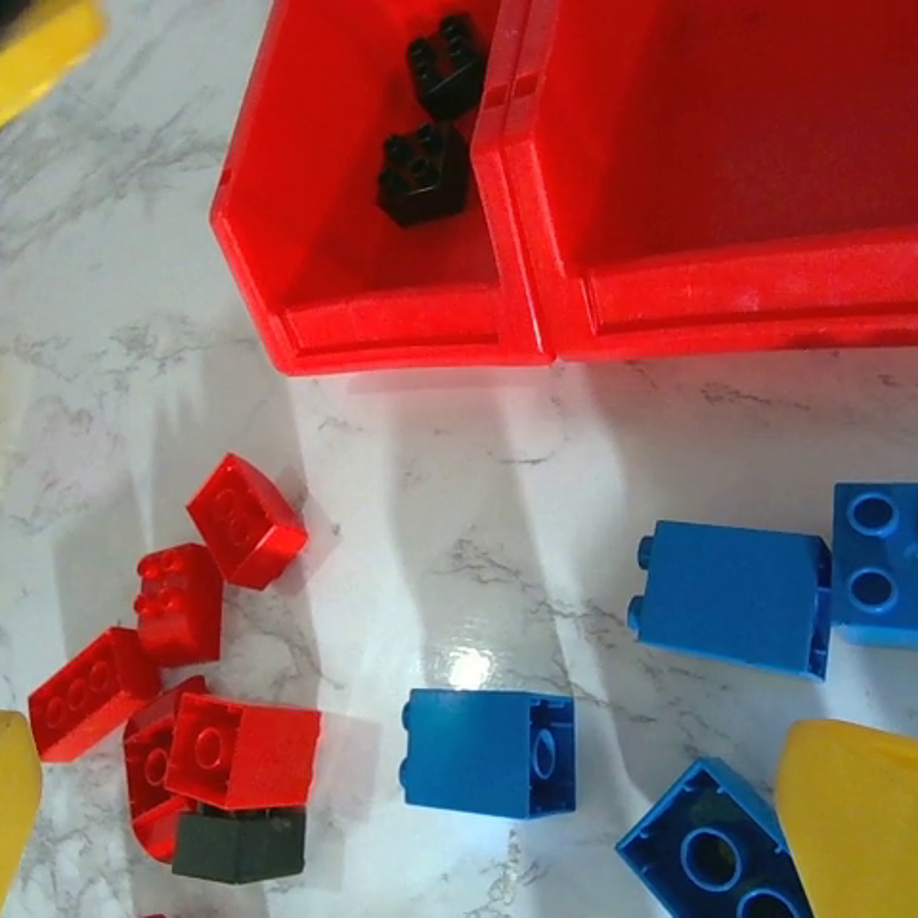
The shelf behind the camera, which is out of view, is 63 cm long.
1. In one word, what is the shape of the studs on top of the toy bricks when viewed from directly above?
Circular
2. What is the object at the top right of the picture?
A red plastic bin
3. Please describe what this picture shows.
The picture shows red, blue and black toy bricks on a white marbled surface, with two of the black bricks inside one of two red plastic bins and yellow gripper fingers visible at the edges.
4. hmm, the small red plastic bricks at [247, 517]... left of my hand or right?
left
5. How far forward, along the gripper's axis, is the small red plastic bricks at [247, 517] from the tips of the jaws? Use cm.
19.1
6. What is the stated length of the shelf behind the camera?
The shelf behind the camera is stated to be 63 cm long.
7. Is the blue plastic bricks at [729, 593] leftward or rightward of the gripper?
right
